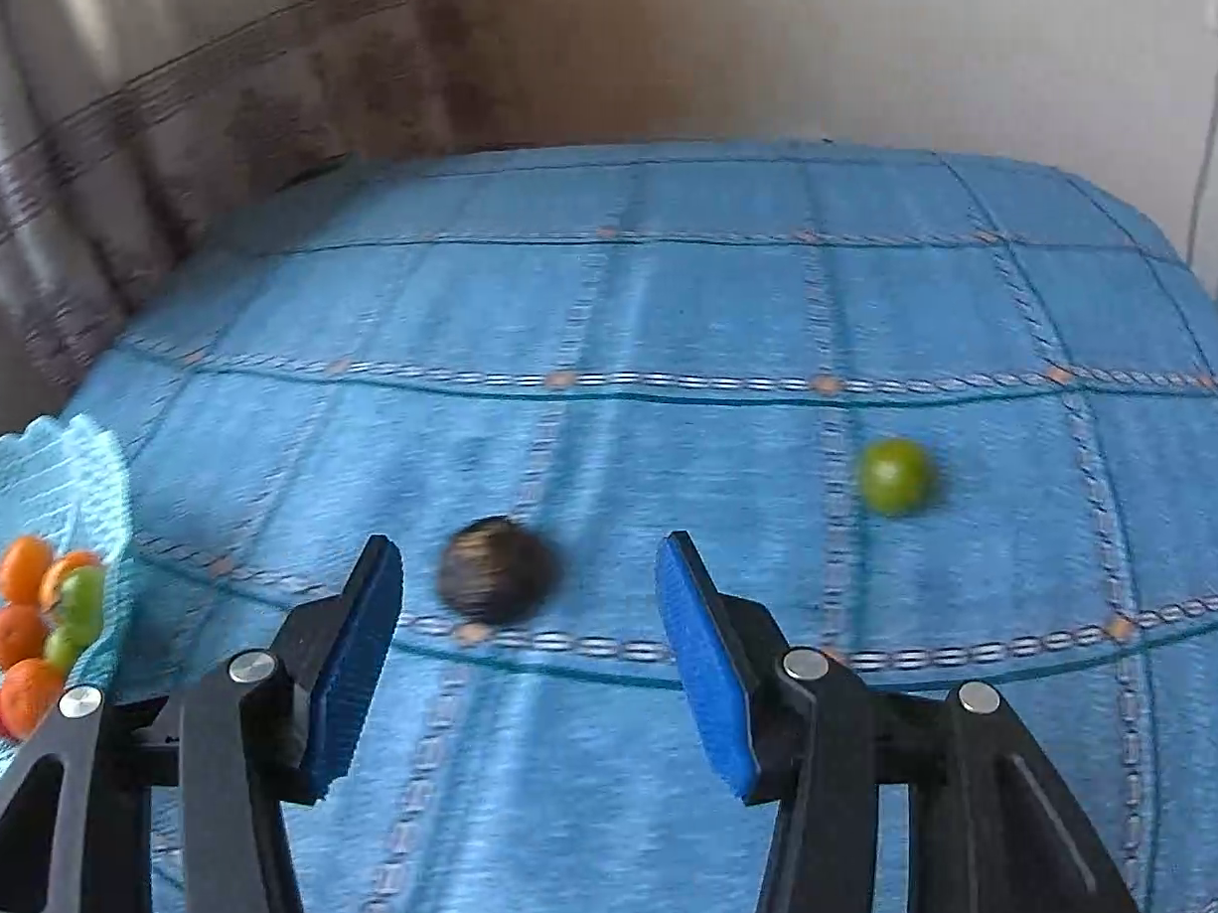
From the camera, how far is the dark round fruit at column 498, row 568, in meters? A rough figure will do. Around 0.20 m.
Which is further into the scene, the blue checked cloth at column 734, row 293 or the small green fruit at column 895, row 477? Looks like the blue checked cloth.
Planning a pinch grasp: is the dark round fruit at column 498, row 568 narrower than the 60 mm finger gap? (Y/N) Y
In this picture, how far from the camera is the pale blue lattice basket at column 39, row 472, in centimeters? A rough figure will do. I'd say 26 cm.
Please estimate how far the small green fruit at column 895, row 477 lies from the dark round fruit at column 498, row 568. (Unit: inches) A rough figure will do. That's roughly 6 in.
